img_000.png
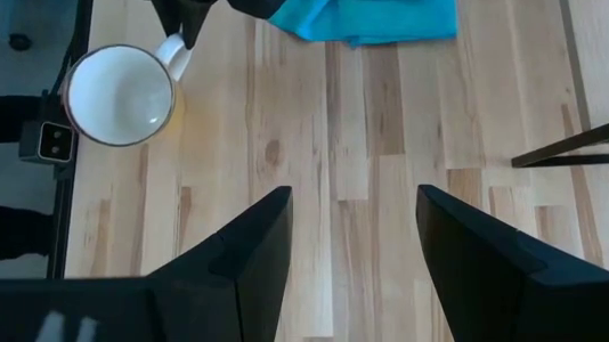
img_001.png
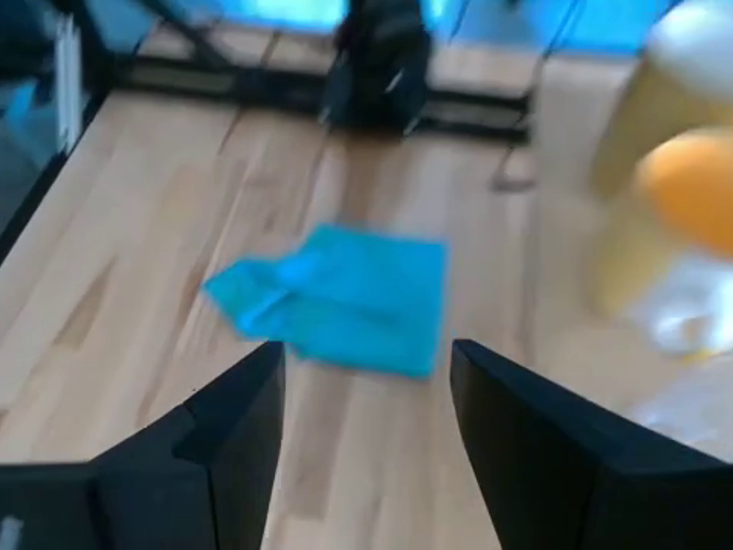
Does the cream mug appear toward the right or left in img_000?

left

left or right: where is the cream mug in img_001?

right

